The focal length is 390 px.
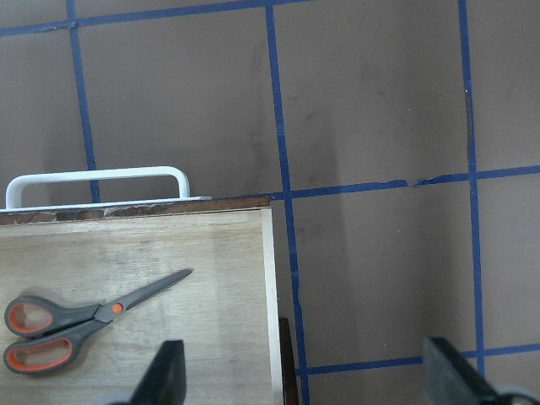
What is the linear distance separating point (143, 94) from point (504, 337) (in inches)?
22.58

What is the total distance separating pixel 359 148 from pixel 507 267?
0.254 m

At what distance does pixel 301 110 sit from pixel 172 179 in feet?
0.613

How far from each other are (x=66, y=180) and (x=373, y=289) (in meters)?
0.384

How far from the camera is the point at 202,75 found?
489 mm

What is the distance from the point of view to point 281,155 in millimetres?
499

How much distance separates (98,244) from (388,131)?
363 mm

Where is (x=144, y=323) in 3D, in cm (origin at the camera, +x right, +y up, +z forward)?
(-12.7, -12.1, 38.1)

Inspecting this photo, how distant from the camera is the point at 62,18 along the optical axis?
0.481m

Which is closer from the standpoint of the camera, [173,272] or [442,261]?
[173,272]

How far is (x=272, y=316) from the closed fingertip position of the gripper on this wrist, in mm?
200

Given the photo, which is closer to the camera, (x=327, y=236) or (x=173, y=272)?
(x=173, y=272)

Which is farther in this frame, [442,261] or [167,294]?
[442,261]

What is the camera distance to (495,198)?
1.660ft

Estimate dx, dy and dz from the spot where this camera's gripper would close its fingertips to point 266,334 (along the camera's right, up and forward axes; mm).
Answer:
(-19, -70, 217)

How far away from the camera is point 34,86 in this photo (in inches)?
19.23

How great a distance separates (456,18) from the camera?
19.07 inches

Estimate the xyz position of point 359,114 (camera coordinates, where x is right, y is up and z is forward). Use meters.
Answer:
(0.107, 0.109, 0.495)

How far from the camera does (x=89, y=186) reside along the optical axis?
1.649ft

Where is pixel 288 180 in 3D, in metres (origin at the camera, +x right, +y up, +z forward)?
(0.017, 0.024, 0.503)

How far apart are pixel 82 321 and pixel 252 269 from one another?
0.170 m

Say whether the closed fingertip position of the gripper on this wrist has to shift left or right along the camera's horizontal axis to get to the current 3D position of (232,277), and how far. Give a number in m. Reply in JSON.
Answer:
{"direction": "left", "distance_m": 0.052}

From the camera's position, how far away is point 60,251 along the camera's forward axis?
385 millimetres

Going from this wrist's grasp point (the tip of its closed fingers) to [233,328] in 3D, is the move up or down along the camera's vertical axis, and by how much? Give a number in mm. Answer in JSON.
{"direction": "down", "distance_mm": 64}

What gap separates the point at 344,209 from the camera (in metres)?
0.506
